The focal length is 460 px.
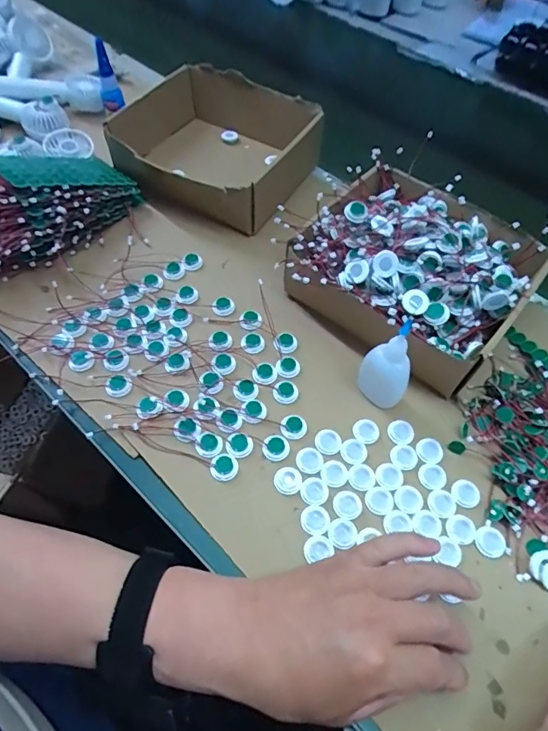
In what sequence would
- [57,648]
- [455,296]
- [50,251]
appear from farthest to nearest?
1. [50,251]
2. [455,296]
3. [57,648]

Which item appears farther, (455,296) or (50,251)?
(50,251)

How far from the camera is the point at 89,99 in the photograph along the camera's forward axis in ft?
2.141

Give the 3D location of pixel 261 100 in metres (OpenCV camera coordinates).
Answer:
(-0.016, -0.350, 0.613)

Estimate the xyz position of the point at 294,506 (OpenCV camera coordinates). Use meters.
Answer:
(0.017, 0.115, 0.378)

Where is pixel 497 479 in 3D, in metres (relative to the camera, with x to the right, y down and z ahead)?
(0.189, 0.097, 0.393)

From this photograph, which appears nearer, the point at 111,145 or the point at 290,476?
the point at 290,476

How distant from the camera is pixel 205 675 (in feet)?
0.915

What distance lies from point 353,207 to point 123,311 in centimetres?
24.9

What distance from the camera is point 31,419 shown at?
1.184m

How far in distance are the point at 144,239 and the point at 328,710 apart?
464 millimetres

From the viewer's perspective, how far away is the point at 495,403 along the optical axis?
0.426 meters

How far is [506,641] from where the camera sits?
0.333 metres

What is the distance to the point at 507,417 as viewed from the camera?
41.6 cm

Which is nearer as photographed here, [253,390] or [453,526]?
[453,526]

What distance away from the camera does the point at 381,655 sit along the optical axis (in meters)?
0.264

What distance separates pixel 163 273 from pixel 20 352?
16.2cm

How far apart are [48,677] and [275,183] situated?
0.513m

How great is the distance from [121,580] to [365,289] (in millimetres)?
302

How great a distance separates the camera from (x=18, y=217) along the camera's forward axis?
0.459 m

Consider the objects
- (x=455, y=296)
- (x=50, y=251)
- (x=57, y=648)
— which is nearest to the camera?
(x=57, y=648)

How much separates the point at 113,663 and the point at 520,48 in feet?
3.243

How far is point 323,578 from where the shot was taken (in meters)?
0.306
